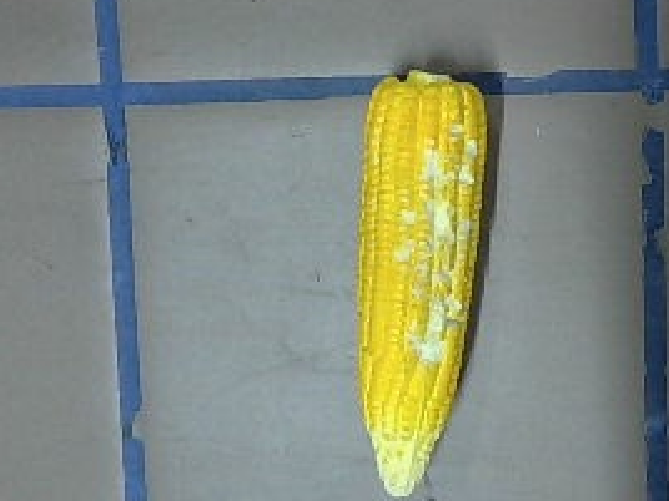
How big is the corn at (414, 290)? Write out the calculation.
True span ~ 18.0 cm
Endpoints: (400, 495), (430, 75)
Apparent span = sqrt((430 - 400)**2 + (495 - 75)**2) = 421 px
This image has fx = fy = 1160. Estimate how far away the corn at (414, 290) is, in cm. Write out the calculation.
Depth = focal length * true span / apparent span = 1160 * 18.0 / 421 = 49.6 cm
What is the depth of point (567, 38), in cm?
50.5
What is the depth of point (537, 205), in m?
0.51
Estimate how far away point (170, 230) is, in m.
0.52
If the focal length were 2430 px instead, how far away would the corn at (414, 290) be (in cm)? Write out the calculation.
Depth = focal length * true span / apparent span = 2430 * 18.0 / 421 = 103.9 cm
